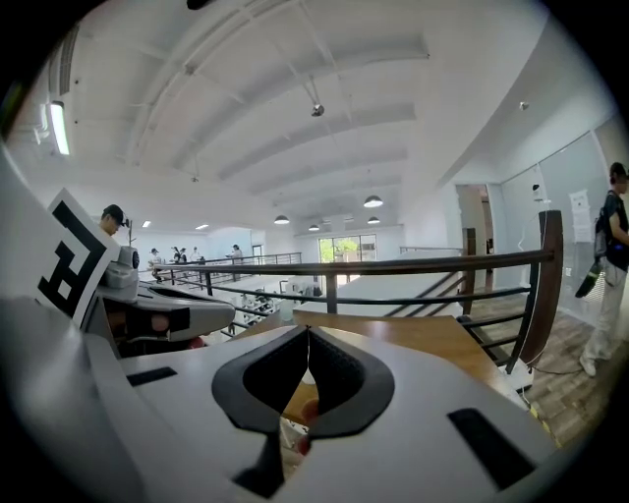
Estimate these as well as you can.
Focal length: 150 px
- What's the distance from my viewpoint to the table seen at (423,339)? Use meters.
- 0.46 m
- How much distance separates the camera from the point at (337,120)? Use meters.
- 2.27 m
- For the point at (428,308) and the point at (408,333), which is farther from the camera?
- the point at (428,308)
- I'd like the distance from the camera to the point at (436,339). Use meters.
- 0.43 m
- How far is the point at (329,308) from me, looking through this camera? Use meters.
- 0.88 m
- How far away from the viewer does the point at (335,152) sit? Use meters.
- 3.12 m
